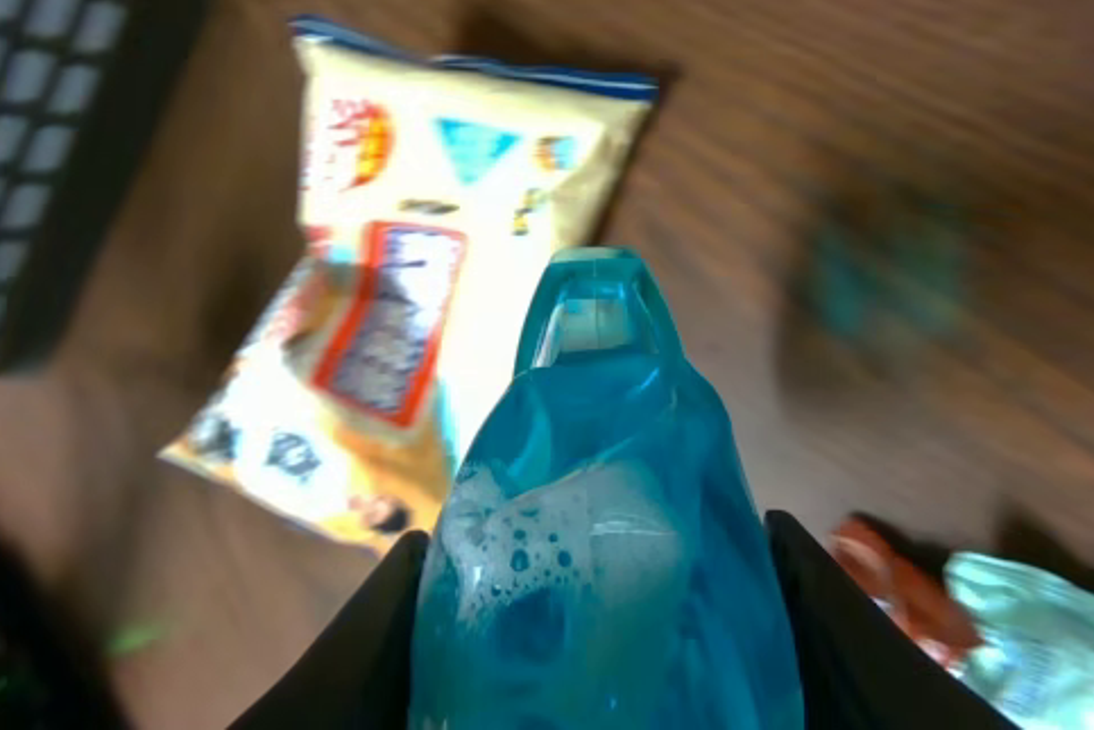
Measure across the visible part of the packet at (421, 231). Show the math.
Actual size ≈ 18.8 cm
Edge pixels: (330, 535), (475, 57)
Apparent size = √((475 − 330)² + (535 − 57)²) = 500 px
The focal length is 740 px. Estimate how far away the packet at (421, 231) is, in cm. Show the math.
Distance = focal length × actual size / apparent size = 740 × 18.8 / 500 = 27.8 cm
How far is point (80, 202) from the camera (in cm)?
42.0
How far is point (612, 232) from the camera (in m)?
0.28
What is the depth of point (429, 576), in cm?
7.7
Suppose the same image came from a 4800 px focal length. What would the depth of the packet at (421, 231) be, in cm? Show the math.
Distance = focal length × actual size / apparent size = 4800 × 18.8 / 500 = 180.5 cm
